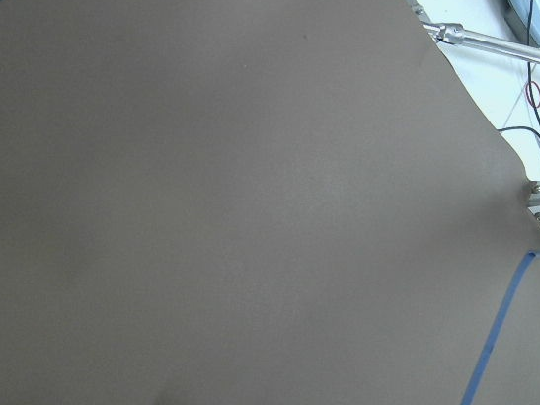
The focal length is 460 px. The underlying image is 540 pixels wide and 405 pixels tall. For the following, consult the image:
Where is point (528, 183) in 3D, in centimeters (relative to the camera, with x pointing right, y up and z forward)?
(25.7, 1.9, 46.5)

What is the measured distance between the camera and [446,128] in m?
0.411

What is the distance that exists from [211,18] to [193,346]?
205mm

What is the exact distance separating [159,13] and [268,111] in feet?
0.302

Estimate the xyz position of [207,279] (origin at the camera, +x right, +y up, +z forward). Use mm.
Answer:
(-37, -45, 272)

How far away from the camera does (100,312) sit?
0.237 meters

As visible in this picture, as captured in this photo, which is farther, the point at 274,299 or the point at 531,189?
the point at 531,189

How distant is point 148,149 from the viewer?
0.863 ft

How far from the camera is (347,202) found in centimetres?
33.8

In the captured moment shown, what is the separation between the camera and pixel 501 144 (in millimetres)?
451

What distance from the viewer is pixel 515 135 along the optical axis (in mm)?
667

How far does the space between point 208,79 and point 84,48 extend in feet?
0.249

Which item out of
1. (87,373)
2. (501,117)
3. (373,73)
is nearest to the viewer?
(87,373)

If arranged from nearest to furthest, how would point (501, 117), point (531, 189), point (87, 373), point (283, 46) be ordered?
point (87, 373)
point (283, 46)
point (531, 189)
point (501, 117)

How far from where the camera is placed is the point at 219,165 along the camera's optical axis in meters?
0.286

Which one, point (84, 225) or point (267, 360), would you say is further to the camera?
point (267, 360)

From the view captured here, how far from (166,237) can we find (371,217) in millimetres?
161

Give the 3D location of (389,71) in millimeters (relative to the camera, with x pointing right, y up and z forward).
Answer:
(99, 108, 382)

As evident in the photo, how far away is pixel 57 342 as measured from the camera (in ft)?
0.738

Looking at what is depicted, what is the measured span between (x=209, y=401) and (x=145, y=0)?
0.785ft

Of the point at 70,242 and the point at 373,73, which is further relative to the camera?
the point at 373,73

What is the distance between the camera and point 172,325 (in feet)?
0.842

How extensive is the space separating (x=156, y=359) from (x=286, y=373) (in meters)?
0.086
